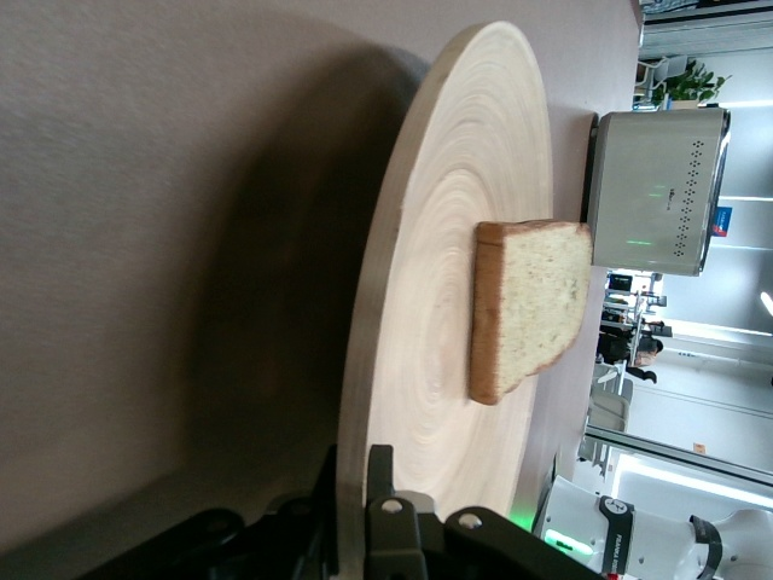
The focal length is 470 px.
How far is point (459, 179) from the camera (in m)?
0.228
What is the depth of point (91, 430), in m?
0.115
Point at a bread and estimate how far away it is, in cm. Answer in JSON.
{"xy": [533, 265], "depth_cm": 28.9}
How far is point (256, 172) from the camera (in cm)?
14.8
